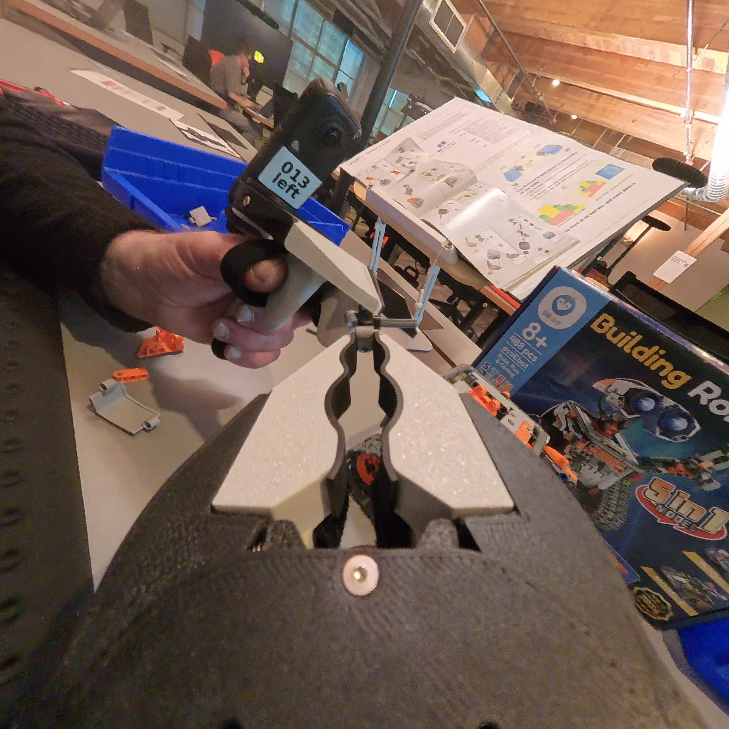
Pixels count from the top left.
closest to lens, pixel [122, 87] or pixel [262, 508]	pixel [262, 508]
camera depth of pixel [575, 61]	460.3cm
pixel [460, 385] distance to camera	27.6cm
pixel [607, 444] depth	31.8cm
closer to viewer pixel [194, 403] vs pixel [516, 31]	pixel [194, 403]
pixel [122, 87] distance from pixel [607, 444]	173.4cm
